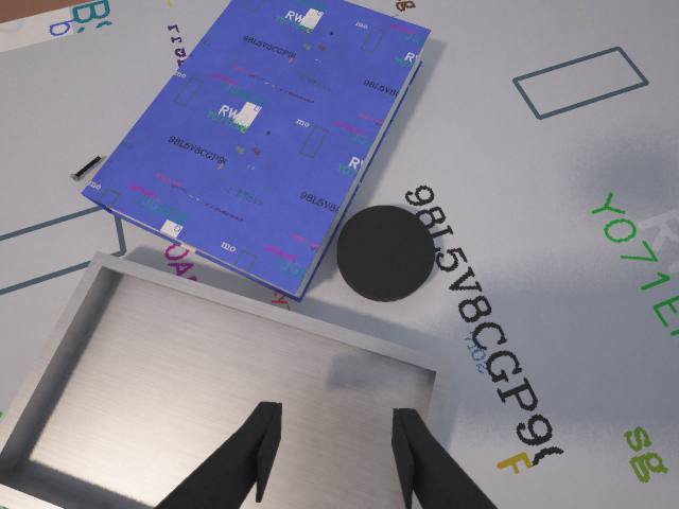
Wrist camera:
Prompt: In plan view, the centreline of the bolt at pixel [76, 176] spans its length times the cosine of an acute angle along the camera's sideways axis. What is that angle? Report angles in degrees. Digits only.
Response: 49

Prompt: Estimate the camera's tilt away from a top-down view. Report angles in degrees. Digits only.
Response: 18

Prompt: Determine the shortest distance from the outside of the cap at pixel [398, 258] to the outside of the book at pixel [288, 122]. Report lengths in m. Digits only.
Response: 0.004

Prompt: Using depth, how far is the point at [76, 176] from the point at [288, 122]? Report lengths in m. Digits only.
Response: 0.134

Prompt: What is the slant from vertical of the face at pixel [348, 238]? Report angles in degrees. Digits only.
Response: 90

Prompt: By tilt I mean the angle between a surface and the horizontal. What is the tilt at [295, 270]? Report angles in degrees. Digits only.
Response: 0

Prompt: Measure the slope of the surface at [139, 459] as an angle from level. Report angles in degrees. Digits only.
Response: 0

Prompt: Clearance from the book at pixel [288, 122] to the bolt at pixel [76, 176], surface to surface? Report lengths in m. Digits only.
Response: 0.025

